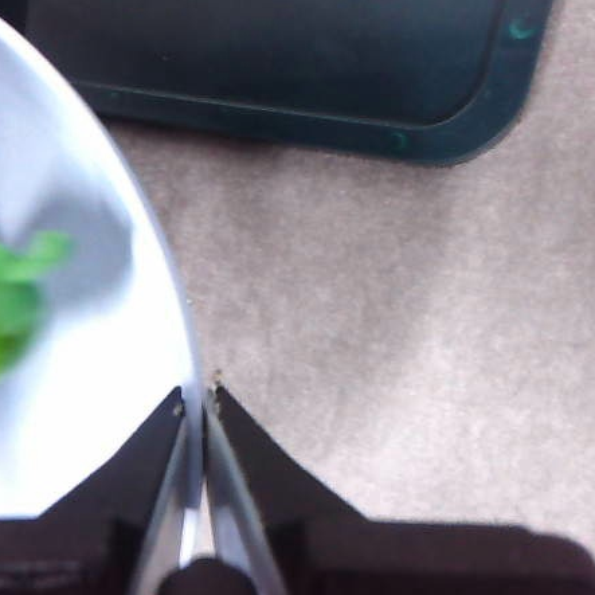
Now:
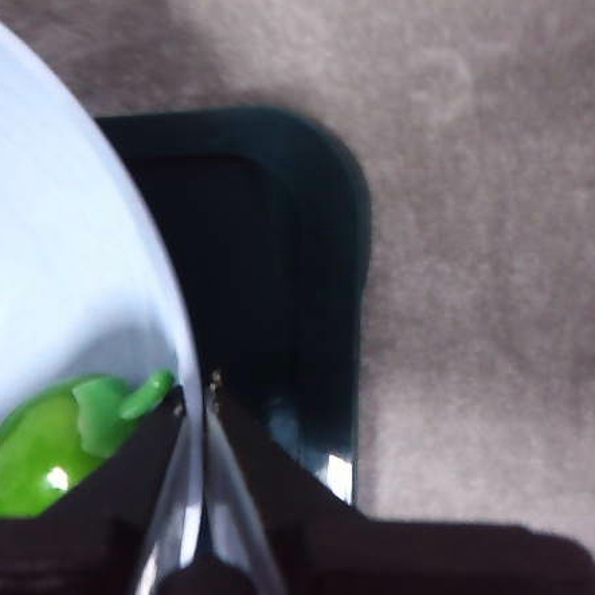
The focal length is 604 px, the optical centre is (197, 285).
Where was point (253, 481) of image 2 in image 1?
on the gripper
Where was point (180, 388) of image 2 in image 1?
on the gripper
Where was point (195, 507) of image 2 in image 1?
moved
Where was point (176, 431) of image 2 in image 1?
on the gripper
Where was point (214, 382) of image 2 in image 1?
on the gripper
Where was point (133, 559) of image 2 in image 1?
on the gripper
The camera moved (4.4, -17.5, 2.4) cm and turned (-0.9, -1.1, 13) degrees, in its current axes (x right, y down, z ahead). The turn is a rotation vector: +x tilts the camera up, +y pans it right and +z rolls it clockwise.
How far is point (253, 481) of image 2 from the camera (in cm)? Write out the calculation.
Same point in image 1: it moves with the camera, so can't triangulate
Depth: about 8.9 cm
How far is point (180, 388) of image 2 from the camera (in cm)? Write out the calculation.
Same point in image 1: it moves with the camera, so can't triangulate
Depth: about 12.4 cm
